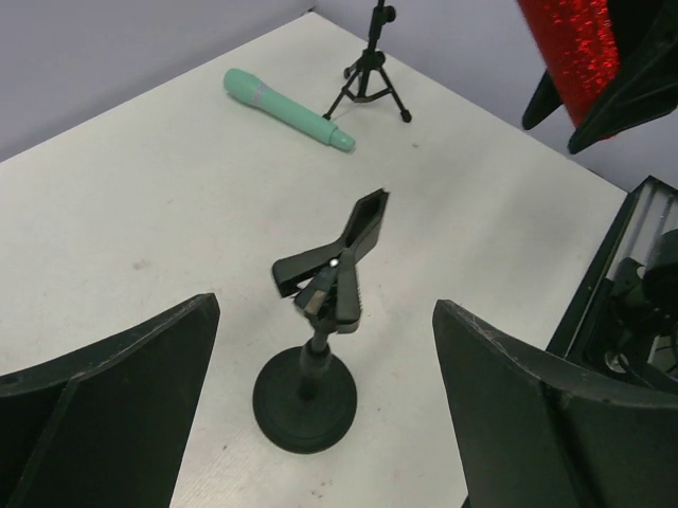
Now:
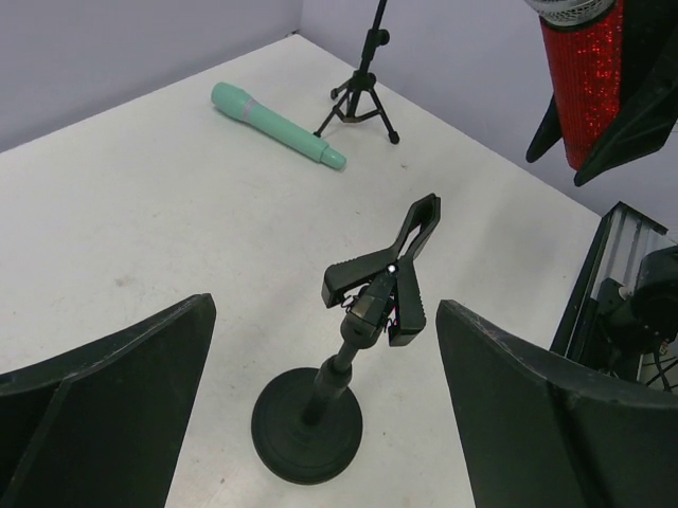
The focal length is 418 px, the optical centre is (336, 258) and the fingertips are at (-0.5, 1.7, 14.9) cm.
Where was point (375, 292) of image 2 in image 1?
[318, 285]
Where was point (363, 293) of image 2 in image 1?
[309, 285]
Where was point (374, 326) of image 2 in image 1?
[315, 316]
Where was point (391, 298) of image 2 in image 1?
[332, 291]
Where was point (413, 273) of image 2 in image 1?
[353, 267]
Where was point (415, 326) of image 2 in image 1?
[351, 316]
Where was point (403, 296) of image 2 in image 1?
[342, 289]
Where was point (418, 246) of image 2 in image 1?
[362, 240]
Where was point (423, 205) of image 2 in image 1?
[369, 201]
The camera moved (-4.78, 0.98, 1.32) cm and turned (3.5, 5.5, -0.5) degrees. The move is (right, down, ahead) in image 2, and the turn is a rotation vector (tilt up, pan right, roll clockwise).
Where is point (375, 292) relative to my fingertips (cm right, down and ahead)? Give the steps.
Match in image 1: (318, 285)
Lens distortion: small
With the camera's turn undone = (318, 285) rotated by (-3.5, -5.5, 0.5) degrees = (277, 311)
Disparity in x = 277 - 375 = -98 px
Pixels from centre = 277 - 336 = -59 px
Depth = (focal length * move right - pixels from centre * move ahead) / disparity = (418 * (-4.78) - (-59) * 1.32) / (-98) = (-1998.04 - (-77.88)) / (-98) = -1920.16 / (-98) = 19.6 cm
Right of the camera = (x - centre x) * depth / focal length = (375 - 336) * 19.6 / 418 = 1.8 cm
Down from the camera = (y - centre y) * depth / focal length = (292 - 258) * 19.6 / 418 = 1.6 cm
From the fingertips = (right, down, depth) - fingertips = (1.8, 1.6, 19.6) - (-0.5, 1.7, 14.9) = (2.3, -0.1, 4.7) cm
Would the fingertips close on that exact spot? no
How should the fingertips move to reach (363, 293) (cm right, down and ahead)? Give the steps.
Match in image 1: (309, 285)
Lens distortion: small
With the camera's turn undone = (309, 285) rotated by (-3.5, -5.5, 0.5) degrees = (268, 311)
Disparity in x = 268 - 363 = -95 px
Pixels from centre = 268 - 336 = -68 px
Depth = (focal length * move right - pixels from centre * move ahead) / disparity = (418 * (-4.78) - (-68) * 1.32) / (-95) = (-1998.04 - (-89.76)) / (-95) = -1908.28 / (-95) = 20.1 cm
Right of the camera = (x - centre x) * depth / focal length = (363 - 336) * 20.1 / 418 = 1.3 cm
Down from the camera = (y - centre y) * depth / focal length = (293 - 258) * 20.1 / 418 = 1.7 cm
From the fingertips = (right, down, depth) - fingertips = (1.3, 1.7, 20.1) - (-0.5, 1.7, 14.9) = (1.8, 0.0, 5.2) cm
Would the fingertips close on that exact spot? no
